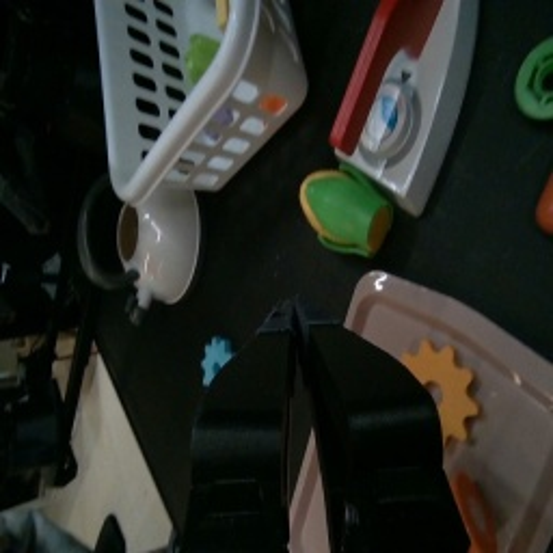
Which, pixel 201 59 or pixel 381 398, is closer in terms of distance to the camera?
pixel 381 398

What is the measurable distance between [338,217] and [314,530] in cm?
20.3

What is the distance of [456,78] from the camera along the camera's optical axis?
223mm

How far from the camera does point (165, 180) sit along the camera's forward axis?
0.329 m

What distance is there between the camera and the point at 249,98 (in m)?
0.283

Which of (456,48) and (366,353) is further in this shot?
(456,48)

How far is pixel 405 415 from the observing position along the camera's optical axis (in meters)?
0.072

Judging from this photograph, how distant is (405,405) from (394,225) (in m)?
0.205

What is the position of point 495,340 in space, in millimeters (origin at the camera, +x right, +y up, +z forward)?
(132, -30, 205)

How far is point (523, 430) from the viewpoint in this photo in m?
0.201

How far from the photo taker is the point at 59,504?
220.8 cm

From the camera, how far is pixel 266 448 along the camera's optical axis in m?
0.070

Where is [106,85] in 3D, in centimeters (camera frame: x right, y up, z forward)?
(-17.8, 14.7, 34.8)

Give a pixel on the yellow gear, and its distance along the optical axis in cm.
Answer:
(443,385), 22.4 cm

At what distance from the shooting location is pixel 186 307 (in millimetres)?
432

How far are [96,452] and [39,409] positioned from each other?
1.449 metres

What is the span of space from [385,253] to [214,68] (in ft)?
0.530

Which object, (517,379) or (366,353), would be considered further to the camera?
(517,379)
